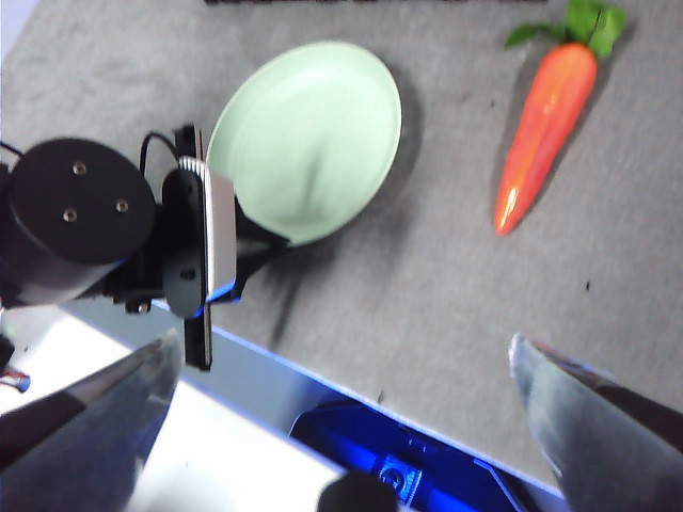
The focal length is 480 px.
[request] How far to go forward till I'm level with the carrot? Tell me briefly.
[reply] Around 9.5in forward.
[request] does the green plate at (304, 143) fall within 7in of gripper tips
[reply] No.
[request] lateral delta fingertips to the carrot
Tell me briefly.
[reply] Approximately 5.8in right.
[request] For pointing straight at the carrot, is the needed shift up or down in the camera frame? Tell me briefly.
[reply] Move the hand up.
